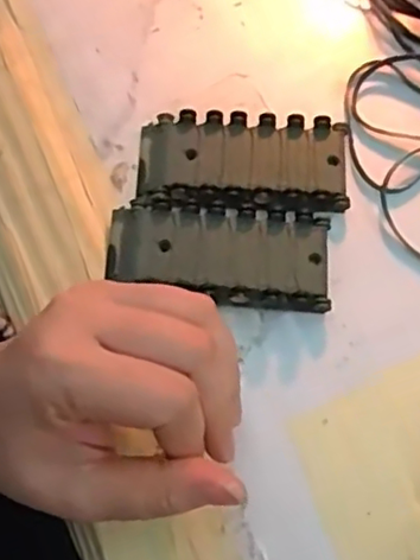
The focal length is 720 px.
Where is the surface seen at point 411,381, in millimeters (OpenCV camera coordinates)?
(86, 43, 311)

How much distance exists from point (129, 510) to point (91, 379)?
0.162ft

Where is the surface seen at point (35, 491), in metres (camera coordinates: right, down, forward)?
(-0.060, 0.073, 0.252)

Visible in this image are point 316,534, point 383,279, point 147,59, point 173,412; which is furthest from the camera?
point 147,59

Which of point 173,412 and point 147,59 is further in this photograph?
point 147,59

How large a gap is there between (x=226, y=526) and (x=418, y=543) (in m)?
0.076

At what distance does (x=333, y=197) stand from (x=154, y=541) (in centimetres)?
16.4

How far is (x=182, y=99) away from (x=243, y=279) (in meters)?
0.106

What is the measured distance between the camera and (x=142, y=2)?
1.224 feet

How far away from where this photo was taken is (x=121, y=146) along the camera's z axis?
0.348m

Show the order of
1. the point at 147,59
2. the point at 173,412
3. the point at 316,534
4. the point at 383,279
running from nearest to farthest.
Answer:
the point at 173,412
the point at 316,534
the point at 383,279
the point at 147,59

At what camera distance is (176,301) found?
0.255 meters

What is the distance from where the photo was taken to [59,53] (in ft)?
1.208

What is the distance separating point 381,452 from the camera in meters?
0.302

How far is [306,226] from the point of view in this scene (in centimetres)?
31.9

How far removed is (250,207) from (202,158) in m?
0.033

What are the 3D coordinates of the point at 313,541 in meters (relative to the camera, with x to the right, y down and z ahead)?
(0.041, 0.104, 0.292)

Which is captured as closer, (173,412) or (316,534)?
(173,412)

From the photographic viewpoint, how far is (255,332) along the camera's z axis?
31.7cm

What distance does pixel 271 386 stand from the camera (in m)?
0.308

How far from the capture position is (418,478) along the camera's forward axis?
298 mm

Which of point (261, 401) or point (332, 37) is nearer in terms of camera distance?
point (261, 401)

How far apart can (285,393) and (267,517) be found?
0.050 m
